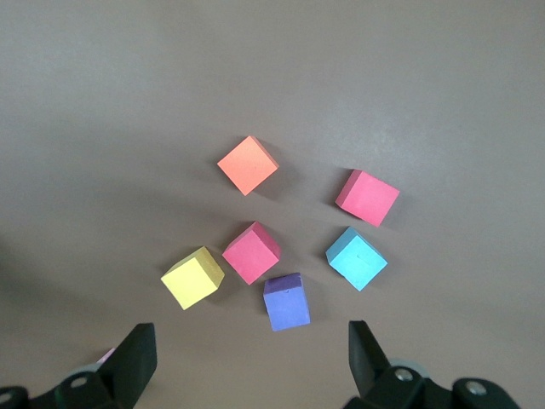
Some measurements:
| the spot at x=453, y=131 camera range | 19 inches |
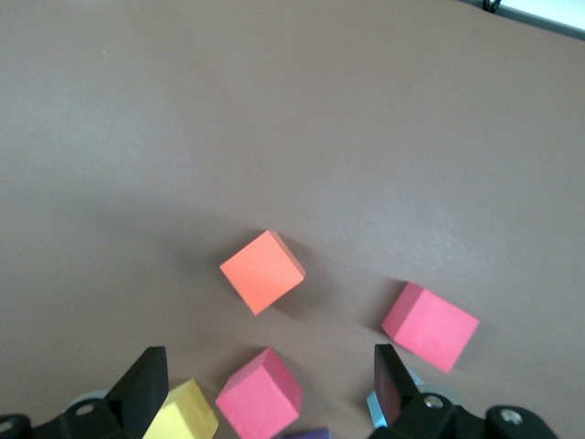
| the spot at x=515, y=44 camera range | 16 inches |
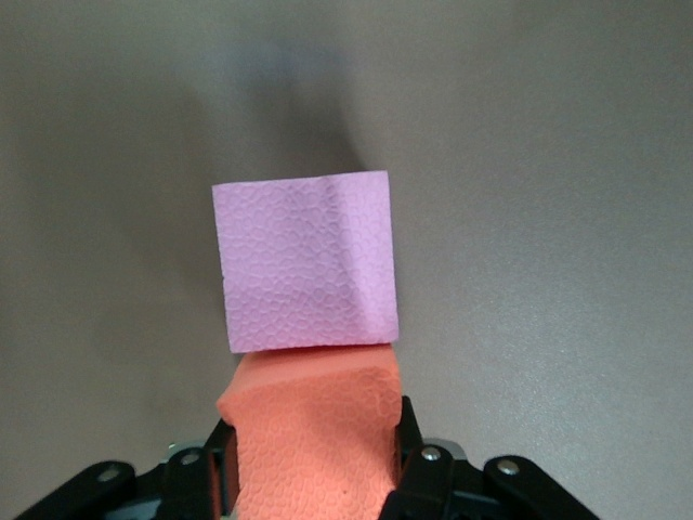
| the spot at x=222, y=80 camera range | 8 inches |
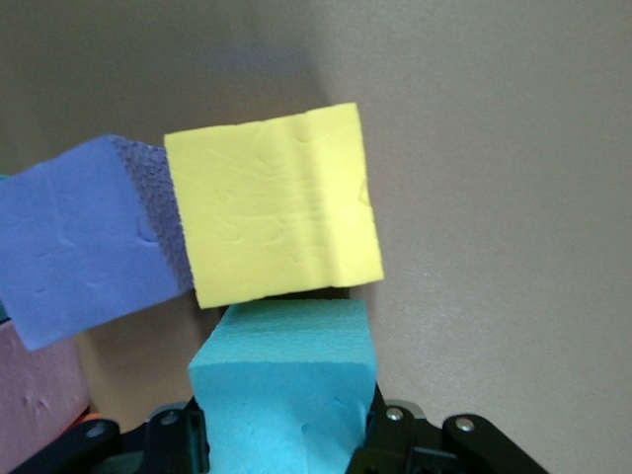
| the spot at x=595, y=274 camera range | 7 inches |
